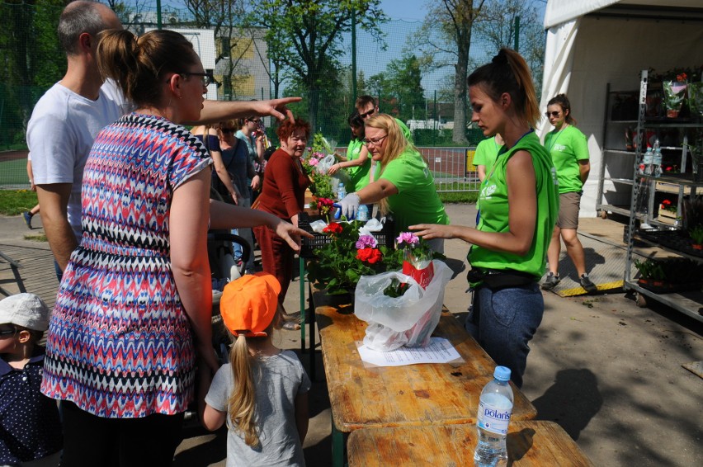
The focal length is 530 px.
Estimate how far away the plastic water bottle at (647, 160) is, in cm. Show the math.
Opposite edges: (648, 147), (645, 174)
True span ≈ 33.9 cm
Span in the image = √((648 - 645)² + (174 - 147)²) = 27 px
Distance from the camera = focal length × true span / span in the image = 530 × 33.9 / 27 = 665.4 cm
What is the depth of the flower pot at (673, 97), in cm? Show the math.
Opposite edges: (674, 81), (674, 118)
True span ≈ 40.0 cm
Span in the image = 118 - 81 = 37 px
Distance from the camera = focal length × true span / span in the image = 530 × 40.0 / 37 = 573.0 cm
